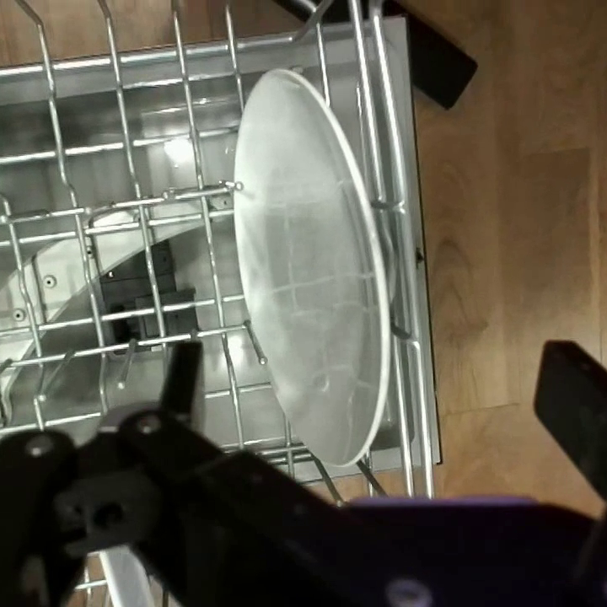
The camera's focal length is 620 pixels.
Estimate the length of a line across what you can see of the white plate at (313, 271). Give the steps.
Real size: about 18.8 cm
Edge pixels: (275, 70), (348, 463)
Size in the image = sqrt((348 - 275)^2 + (463 - 70)^2) = 400 px
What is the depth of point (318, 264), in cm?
31.5
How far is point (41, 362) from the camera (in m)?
0.413
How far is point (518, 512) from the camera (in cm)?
9.5
